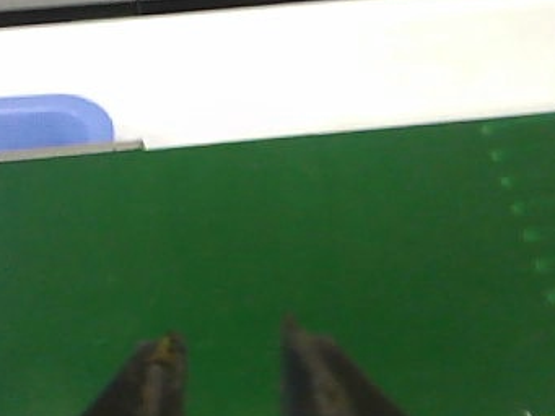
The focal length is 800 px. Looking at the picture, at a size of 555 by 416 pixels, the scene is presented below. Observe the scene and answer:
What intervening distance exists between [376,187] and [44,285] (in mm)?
145

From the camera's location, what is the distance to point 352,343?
0.301 m

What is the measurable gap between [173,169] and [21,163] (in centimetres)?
6.9

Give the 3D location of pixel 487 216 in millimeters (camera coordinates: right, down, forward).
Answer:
(87, 4, 338)

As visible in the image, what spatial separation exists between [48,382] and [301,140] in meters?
0.154

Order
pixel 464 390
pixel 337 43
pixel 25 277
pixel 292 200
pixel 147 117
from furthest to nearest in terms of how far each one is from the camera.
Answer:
pixel 337 43 > pixel 147 117 > pixel 292 200 > pixel 25 277 > pixel 464 390

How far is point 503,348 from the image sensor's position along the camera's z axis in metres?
0.300

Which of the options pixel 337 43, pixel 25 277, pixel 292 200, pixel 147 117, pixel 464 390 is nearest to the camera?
pixel 464 390

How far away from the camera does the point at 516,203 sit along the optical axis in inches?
13.46

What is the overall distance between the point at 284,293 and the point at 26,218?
0.116 meters

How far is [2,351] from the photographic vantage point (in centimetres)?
29.8

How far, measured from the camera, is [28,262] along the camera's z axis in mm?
323

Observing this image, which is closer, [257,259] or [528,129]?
[257,259]

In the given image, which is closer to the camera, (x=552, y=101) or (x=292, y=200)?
(x=292, y=200)

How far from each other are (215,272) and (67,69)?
0.224m

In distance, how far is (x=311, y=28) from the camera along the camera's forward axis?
19.98 inches

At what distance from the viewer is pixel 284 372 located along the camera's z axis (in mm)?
118

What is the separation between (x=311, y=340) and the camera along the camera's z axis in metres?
0.113

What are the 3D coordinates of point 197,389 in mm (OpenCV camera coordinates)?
(-29, 66, 289)

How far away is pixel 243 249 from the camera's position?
0.327m

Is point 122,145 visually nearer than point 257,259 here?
No

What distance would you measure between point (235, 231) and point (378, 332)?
73 mm

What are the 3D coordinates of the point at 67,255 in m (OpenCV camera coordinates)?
(-0.087, 0.020, 0.325)
